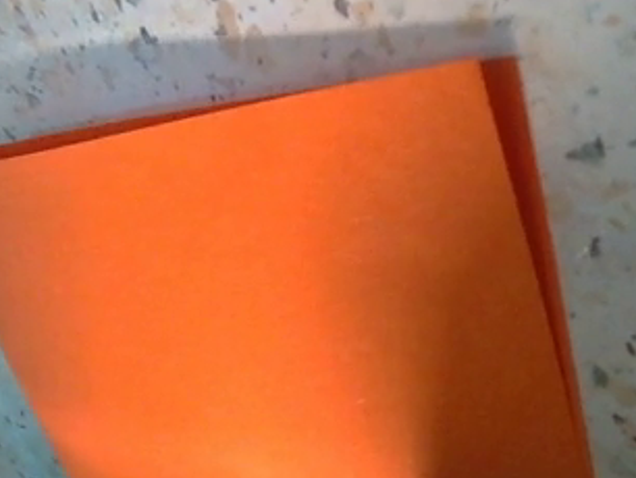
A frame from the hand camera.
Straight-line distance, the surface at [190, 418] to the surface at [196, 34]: 0.051 m.
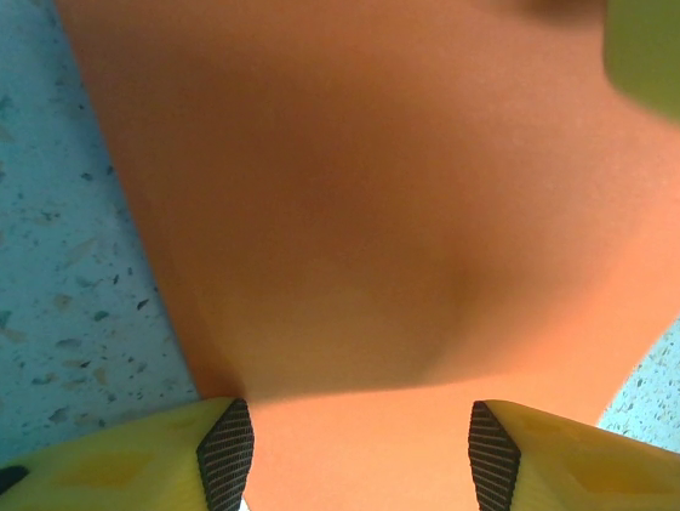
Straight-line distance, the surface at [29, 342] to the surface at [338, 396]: 0.060 m.
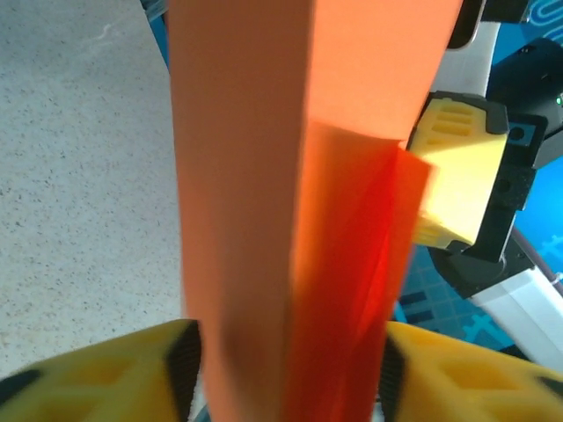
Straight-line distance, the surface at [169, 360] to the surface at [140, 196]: 0.451 m.
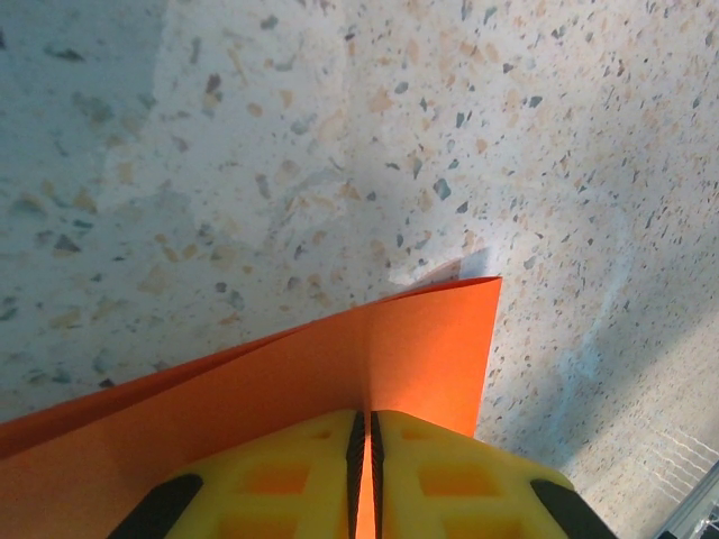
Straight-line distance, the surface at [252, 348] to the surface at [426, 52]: 0.055 m.
